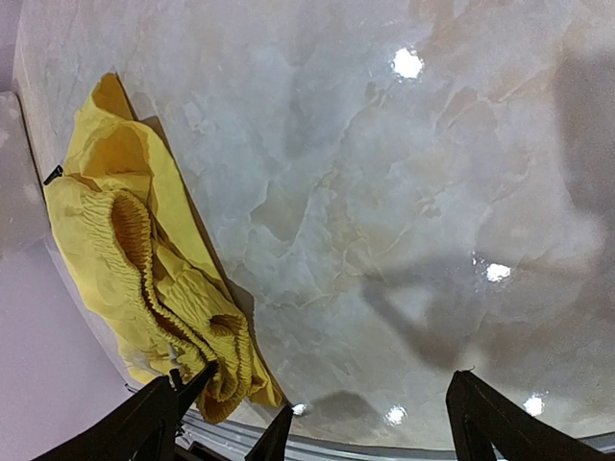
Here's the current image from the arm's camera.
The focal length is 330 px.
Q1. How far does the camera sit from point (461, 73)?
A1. 9.8 cm

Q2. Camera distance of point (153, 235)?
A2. 22.2 cm

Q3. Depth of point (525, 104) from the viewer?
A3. 9.0 cm

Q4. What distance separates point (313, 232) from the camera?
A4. 16.3 cm

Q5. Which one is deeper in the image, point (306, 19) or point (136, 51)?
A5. Point (136, 51)

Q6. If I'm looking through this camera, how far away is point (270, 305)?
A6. 20.6 cm

